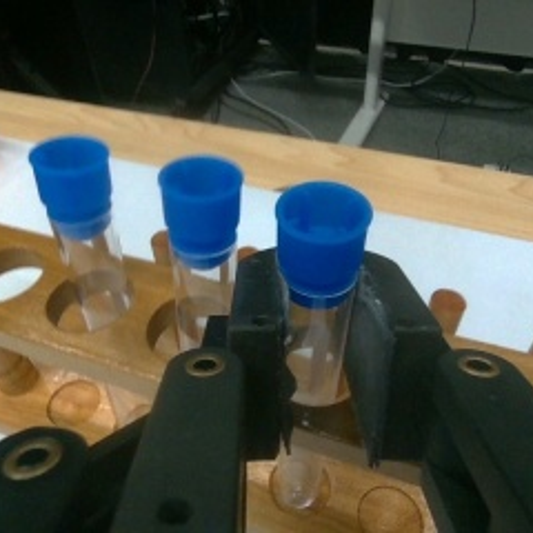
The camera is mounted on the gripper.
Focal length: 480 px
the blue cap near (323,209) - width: 12 mm
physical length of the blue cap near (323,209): 19 mm
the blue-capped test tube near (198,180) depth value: 96 mm
